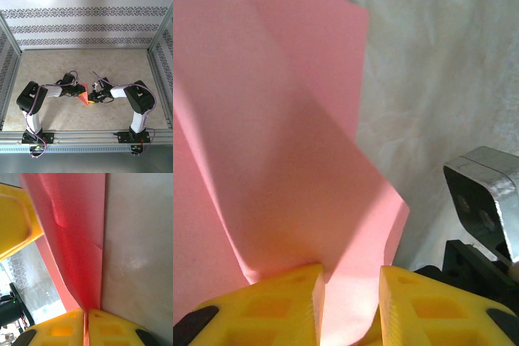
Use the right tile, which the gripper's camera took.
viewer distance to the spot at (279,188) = 3.2 inches.
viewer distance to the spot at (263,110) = 3.0 inches.
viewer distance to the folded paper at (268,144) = 3.1 inches.
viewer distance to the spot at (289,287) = 2.9 inches.
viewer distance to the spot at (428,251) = 8.2 inches.
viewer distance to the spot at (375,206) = 4.1 inches.
